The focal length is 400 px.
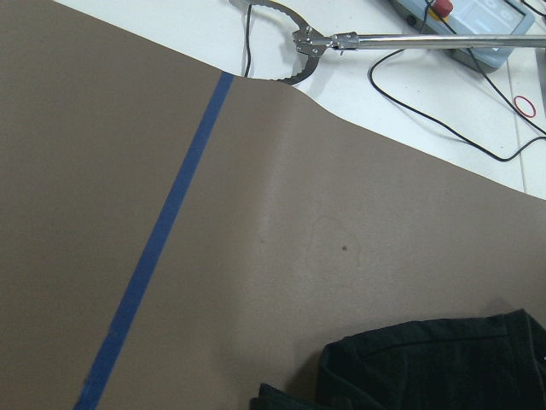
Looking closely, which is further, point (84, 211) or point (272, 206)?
point (272, 206)

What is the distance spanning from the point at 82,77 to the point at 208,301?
181mm

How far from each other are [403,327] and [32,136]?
266 mm

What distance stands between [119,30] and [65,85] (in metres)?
0.069

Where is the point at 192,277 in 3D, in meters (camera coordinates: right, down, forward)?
(-0.049, 0.042, 0.238)

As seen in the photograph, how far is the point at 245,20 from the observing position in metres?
0.520

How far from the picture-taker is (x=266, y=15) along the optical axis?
53.5cm

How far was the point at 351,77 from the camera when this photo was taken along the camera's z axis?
53.2 centimetres

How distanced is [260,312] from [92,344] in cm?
9.3

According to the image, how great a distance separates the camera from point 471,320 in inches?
10.98

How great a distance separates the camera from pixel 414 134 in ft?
1.706

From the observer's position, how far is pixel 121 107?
0.277m

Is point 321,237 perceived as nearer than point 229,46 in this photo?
Yes

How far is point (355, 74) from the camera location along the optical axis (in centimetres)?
53.7

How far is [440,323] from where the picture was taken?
10.59 inches

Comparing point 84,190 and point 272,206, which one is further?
point 272,206

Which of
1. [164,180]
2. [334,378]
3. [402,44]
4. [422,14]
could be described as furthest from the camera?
[422,14]

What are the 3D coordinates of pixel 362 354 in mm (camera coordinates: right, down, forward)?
(53, 88, 238)

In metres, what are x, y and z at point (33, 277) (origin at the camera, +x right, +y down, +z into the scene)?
(-0.129, 0.038, 0.213)

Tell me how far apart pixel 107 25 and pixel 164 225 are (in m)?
0.175

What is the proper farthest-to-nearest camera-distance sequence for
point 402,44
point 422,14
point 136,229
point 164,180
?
point 422,14, point 402,44, point 164,180, point 136,229

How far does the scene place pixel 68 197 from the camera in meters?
0.238

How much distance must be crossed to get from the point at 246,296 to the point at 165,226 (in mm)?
67
